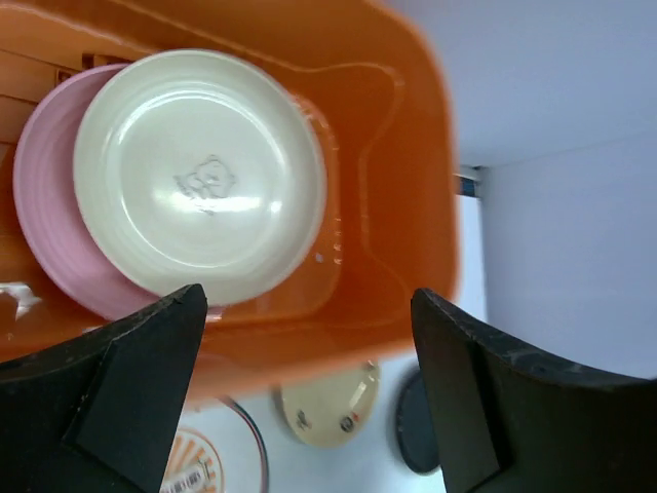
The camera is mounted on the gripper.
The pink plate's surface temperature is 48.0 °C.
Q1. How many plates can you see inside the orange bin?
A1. There are two plates inside the orange bin.

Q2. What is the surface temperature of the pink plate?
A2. 48.0 °C

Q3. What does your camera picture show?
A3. It shows my dark gripper fingers over an orange plastic bin with a cream plate resting on a pink one, and a few items on the white surface outside it.

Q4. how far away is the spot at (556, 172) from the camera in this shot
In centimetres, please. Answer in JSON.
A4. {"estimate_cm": 69.9}

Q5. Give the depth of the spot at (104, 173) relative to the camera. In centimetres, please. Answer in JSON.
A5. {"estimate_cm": 26.0}

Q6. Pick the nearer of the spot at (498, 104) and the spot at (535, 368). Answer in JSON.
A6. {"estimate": "spot at (535, 368)"}

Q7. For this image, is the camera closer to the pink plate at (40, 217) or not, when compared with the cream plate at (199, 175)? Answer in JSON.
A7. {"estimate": true}

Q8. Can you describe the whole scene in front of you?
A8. Between and beyond my two dark gripper fingers is an orange plastic bin holding a pale cream plate with a small printed drawing, overlapping a pink plate. Below the bin, on a white surface, are a cream oval object, a dark rounded object, a cable and a round item with an orange and white pattern. A plain pale surface fills the upper right.

